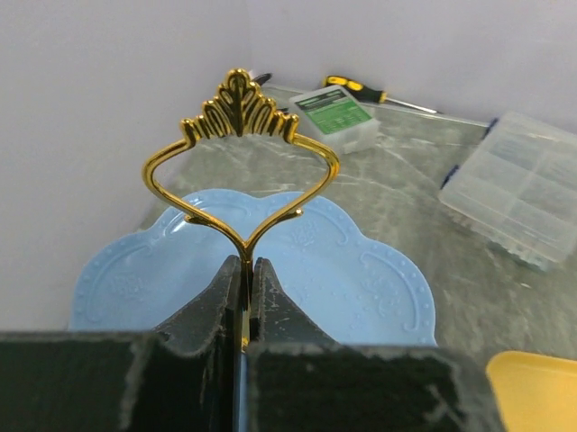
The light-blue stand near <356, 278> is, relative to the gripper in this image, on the right.
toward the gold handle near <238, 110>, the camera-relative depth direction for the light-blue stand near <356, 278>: closer
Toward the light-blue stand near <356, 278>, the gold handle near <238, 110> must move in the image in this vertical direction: down.
